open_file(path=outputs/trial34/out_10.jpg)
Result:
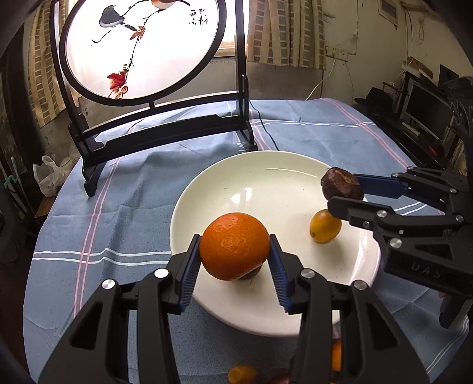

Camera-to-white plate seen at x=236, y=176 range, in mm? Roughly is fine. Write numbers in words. Two hundred seventy millimetres.
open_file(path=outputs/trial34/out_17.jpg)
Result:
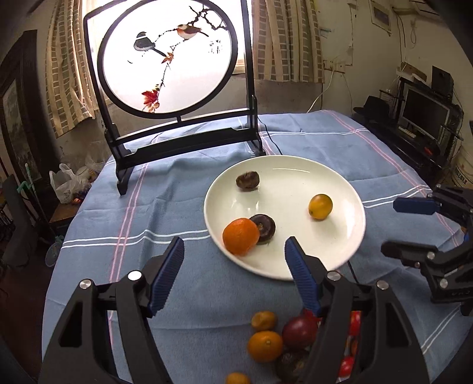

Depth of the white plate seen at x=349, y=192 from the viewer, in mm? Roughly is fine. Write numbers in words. Two hundred seventy-three millimetres.
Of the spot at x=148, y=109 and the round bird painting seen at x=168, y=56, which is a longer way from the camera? The spot at x=148, y=109.
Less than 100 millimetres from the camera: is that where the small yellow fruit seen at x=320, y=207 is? No.
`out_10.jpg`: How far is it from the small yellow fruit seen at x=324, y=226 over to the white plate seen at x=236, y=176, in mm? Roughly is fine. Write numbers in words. One hundred forty-four millimetres.
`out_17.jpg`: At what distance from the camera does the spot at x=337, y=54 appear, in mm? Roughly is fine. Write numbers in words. Seven hundred ninety-nine millimetres.
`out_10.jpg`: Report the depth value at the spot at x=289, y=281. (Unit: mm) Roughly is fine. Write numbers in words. Seventy-two millimetres.
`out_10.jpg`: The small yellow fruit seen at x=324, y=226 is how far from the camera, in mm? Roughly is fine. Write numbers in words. One hundred eighty millimetres.
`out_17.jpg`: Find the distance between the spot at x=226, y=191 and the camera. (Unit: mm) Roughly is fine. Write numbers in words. Three hundred fourteen millimetres.
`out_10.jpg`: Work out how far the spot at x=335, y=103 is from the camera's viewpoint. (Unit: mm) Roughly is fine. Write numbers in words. Five hundred thirty-seven millimetres.
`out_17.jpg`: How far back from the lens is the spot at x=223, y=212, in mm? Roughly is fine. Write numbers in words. Two hundred eighty-five millimetres.
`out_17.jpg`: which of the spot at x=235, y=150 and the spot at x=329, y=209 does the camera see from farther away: The spot at x=235, y=150.
